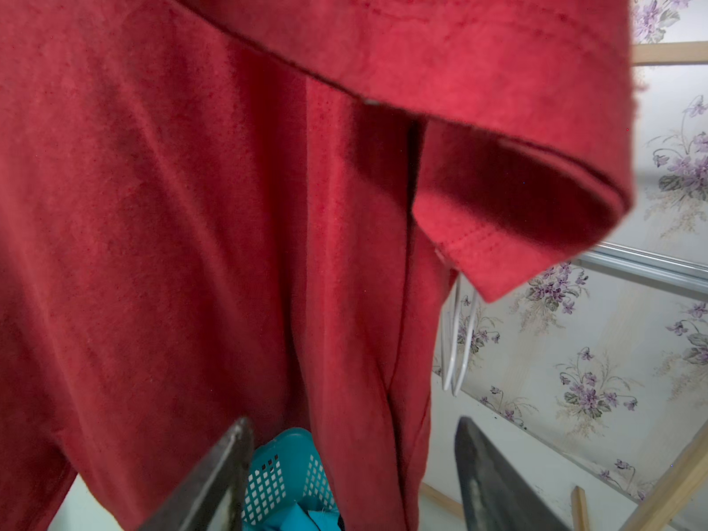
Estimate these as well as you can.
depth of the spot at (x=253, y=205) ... 0.180 m.
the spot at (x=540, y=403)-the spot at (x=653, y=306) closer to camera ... The spot at (x=653, y=306).
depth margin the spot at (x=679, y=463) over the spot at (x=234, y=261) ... 0.122 m.
